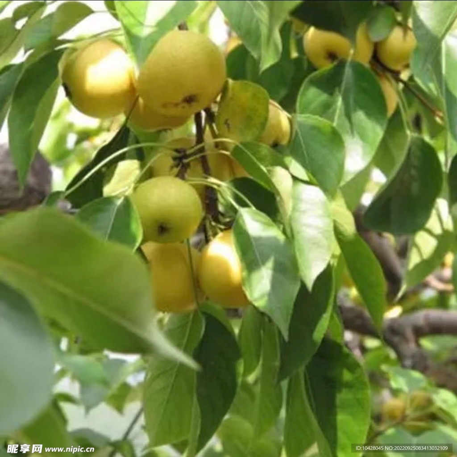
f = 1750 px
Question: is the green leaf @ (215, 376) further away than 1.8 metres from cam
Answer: No.

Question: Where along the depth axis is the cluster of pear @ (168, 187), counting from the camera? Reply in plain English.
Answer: The z-distance from the camera to the cluster of pear @ (168, 187) is 1.13 metres.

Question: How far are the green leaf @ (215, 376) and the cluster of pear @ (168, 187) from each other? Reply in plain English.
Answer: The 3D distance between the green leaf @ (215, 376) and the cluster of pear @ (168, 187) comes to 0.15 metres.

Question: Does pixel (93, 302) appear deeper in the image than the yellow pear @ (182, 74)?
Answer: No.

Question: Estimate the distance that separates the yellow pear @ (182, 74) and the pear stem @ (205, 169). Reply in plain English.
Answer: A string stretched from the yellow pear @ (182, 74) to the pear stem @ (205, 169) would measure 0.11 metres.

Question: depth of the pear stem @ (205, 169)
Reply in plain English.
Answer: The z-distance from the camera to the pear stem @ (205, 169) is 1.22 metres.

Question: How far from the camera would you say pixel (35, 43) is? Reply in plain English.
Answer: Measured from the camera, pixel (35, 43) is 1.23 metres away.

